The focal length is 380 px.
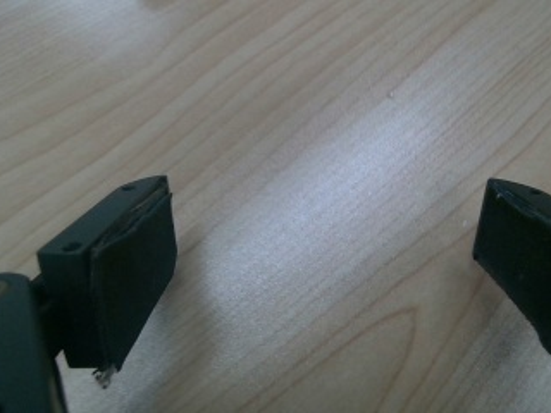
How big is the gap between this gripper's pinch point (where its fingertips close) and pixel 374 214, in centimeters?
1.3

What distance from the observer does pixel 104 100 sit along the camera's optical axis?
0.135 m

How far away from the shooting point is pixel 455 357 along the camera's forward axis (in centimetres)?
9.6

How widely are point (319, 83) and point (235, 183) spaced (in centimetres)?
4.9

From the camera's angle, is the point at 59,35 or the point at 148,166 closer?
the point at 148,166

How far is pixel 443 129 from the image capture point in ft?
0.406

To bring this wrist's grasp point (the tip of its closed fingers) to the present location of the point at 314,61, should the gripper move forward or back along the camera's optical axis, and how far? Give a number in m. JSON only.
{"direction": "forward", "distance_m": 0.028}

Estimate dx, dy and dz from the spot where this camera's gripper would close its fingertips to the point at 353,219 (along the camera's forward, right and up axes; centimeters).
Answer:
(0.2, 0.6, -0.2)

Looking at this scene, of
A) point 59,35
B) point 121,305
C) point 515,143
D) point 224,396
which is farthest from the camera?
point 59,35

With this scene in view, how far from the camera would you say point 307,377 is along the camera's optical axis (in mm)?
96

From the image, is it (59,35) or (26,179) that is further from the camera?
(59,35)

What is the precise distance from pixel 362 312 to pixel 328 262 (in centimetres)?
1.7

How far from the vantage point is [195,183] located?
4.72 inches

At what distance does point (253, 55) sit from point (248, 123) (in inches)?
1.21

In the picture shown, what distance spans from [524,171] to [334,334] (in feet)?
0.268

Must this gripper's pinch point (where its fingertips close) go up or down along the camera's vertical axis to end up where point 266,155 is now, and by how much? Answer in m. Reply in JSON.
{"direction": "up", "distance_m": 0.019}

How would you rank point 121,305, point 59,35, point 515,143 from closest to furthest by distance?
point 121,305 < point 515,143 < point 59,35

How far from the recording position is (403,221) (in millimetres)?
111

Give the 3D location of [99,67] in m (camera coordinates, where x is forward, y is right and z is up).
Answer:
(0.141, -0.064, 0.051)

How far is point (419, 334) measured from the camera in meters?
0.098

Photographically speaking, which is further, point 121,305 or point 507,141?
point 507,141

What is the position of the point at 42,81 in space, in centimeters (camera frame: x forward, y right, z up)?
(14.0, -8.4, 4.5)

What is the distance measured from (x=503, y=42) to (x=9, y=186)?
0.182 m

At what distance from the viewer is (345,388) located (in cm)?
9.4

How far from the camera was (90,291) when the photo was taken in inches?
2.57

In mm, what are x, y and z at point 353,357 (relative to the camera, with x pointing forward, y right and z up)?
(97, 21, -40)
